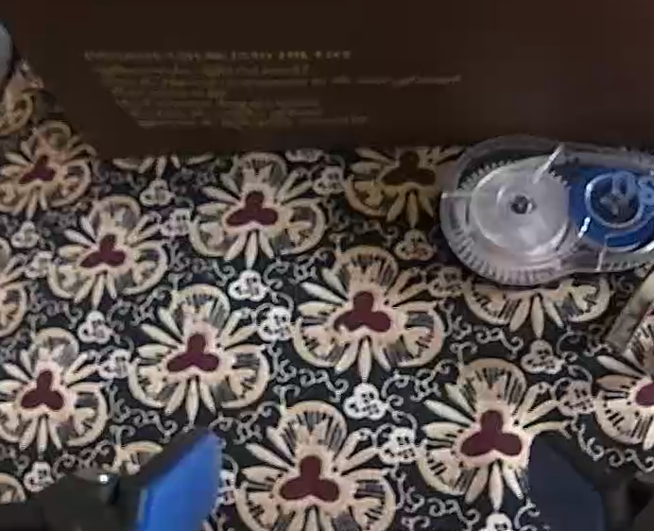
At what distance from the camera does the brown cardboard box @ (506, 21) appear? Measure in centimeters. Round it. 15 cm
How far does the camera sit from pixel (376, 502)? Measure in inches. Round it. 7 in
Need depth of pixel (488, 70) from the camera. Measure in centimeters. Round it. 17 cm
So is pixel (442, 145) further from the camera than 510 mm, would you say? Nope
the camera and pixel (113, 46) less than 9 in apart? Yep
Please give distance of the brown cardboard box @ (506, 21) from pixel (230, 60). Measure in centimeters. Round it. 7 cm
